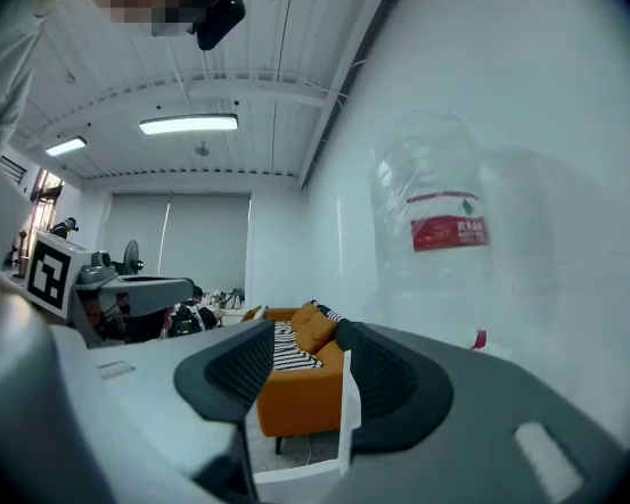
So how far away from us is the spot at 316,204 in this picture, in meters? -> 2.432 m
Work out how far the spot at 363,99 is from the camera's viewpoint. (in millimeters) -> 1042 mm
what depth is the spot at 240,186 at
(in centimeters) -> 291.3 cm
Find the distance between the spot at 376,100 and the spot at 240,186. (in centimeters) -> 271.8 cm
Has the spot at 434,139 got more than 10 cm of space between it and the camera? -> yes
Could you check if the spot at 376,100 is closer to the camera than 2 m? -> yes
